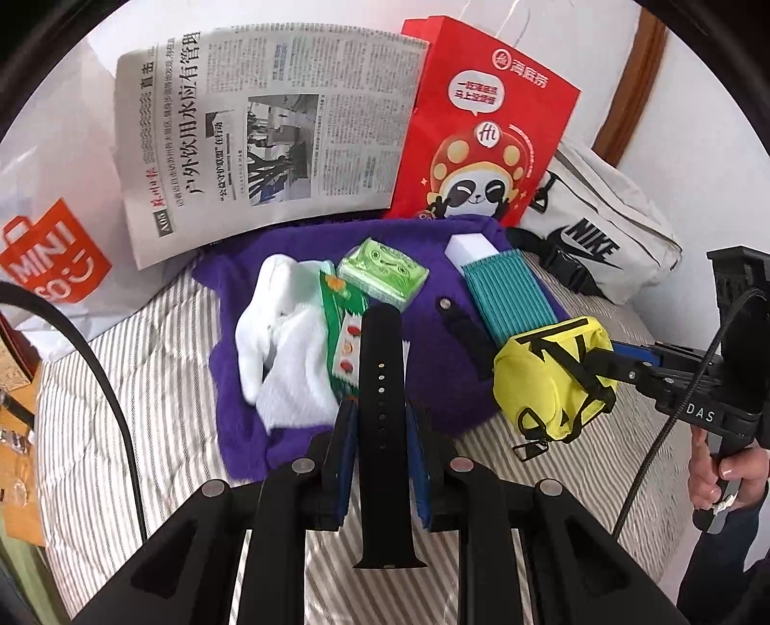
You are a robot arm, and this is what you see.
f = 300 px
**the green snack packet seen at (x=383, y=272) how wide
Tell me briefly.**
7.5cm

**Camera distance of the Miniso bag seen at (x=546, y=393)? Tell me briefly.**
Roughly 14.7cm.

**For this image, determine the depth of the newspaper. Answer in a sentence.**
I'd estimate 18.2cm.

